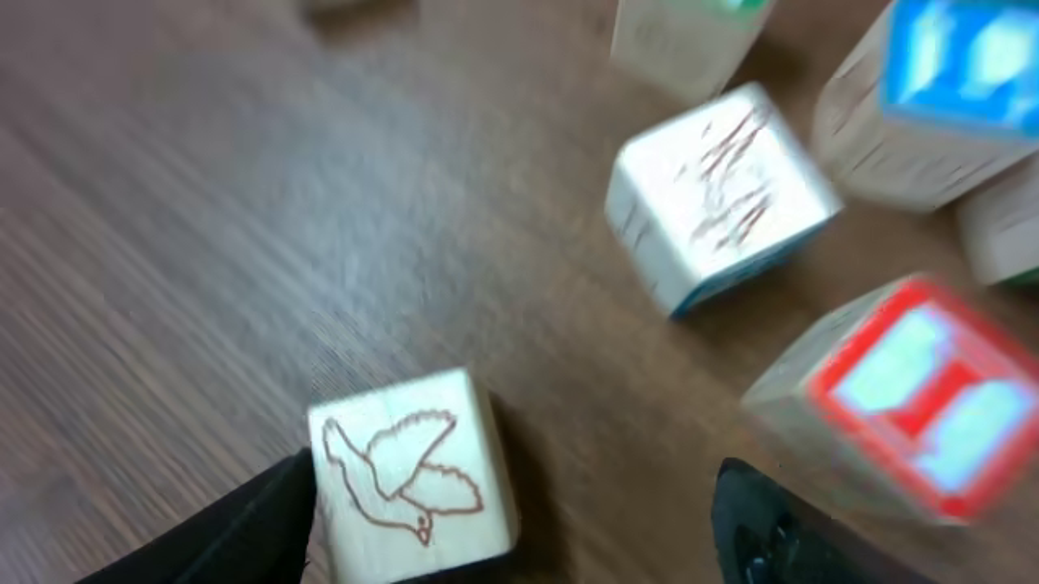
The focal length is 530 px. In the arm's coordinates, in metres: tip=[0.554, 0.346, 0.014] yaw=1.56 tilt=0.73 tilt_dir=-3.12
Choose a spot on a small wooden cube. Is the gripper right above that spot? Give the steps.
Small wooden cube: pixel (409, 464)
Where the gripper would land: (513, 483)
Error right in the picture: about -0.017 m
Error up in the picture: about 0.003 m
Picture right, in the arm's axes = (cos(yaw), sin(yaw)) = (cos(1.56), sin(1.56)) = (0.011, 1.000)
Picture up, in the arm's axes = (-sin(yaw), cos(yaw)) = (-1.000, 0.011)
Move = error right * picture right + error up * picture up = -0.017 * (0.011, 1.000) + 0.003 * (-1.000, 0.011) = (-0.003, -0.017) m
Goal = tip + move = (0.554, 0.346) + (-0.003, -0.017) = (0.551, 0.329) m
Length of the move = sqrt((-0.003)^2 + (-0.017)^2) = 0.017 m
Lined up (within 0.02 m)? 0.017 < 0.02, so yes
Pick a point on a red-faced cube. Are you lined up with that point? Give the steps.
Red-faced cube: pixel (896, 396)
Where the gripper would land: (513, 483)
Error right in the picture: about 0.066 m
Error up in the picture: about 0.015 m
Picture right, in the arm's axes = (cos(yaw), sin(yaw)) = (cos(1.56), sin(1.56)) = (0.011, 1.000)
Picture up, in the arm's axes = (-sin(yaw), cos(yaw)) = (-1.000, 0.011)
Move = error right * picture right + error up * picture up = 0.066 * (0.011, 1.000) + 0.015 * (-1.000, 0.011) = (-0.014, 0.066) m
Goal = tip + move = (0.554, 0.346) + (-0.014, 0.066) = (0.540, 0.412) m
Length of the move = sqrt((-0.014)^2 + 0.066^2) = 0.067 m
Lined up (within 0.02 m)? 0.067 >= 0.02, so no
